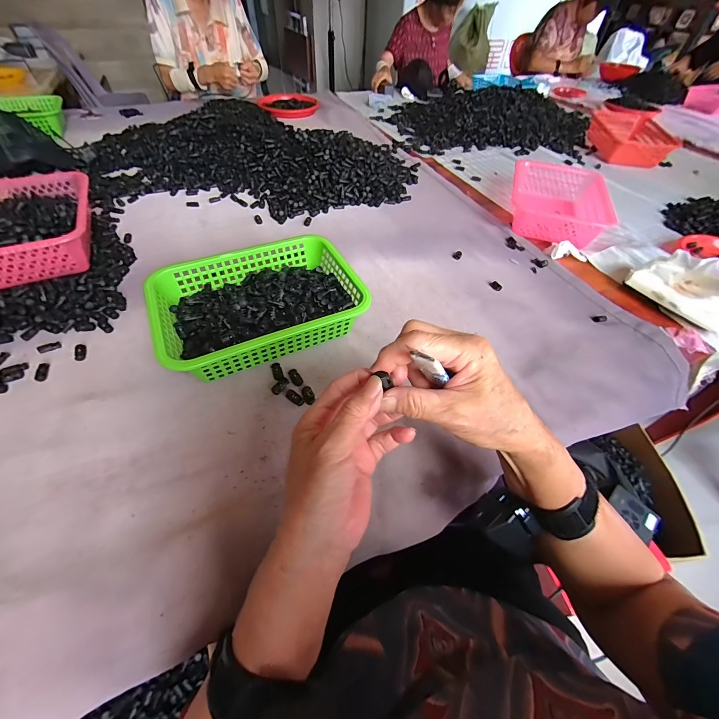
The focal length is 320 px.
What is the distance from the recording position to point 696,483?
1.040 m

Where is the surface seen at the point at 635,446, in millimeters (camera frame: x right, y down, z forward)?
(759, 240, 884)

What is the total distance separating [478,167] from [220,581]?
1.283 metres

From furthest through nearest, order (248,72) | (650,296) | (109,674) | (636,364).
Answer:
(248,72) → (650,296) → (636,364) → (109,674)

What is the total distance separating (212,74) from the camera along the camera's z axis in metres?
1.298

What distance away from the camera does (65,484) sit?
363mm

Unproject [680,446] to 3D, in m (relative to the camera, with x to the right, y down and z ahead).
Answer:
(1.057, 0.287, 1.055)

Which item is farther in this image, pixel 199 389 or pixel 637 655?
pixel 199 389

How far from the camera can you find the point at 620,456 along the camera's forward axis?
34.64 inches

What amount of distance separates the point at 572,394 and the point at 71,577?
0.634 m

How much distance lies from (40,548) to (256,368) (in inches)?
11.31

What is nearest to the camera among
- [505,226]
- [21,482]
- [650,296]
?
[21,482]

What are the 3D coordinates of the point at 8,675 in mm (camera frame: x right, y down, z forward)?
(-298, 268, 272)

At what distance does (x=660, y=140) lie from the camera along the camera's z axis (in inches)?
49.74

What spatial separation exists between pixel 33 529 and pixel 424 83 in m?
2.322

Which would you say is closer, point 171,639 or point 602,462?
point 171,639

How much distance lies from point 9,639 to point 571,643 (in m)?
0.534

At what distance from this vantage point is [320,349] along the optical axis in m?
0.512

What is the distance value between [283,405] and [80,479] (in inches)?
9.46

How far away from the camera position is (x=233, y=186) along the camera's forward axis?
2.834 ft

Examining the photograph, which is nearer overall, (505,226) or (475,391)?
(475,391)

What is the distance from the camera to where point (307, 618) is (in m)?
0.199

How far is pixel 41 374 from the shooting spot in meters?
0.467
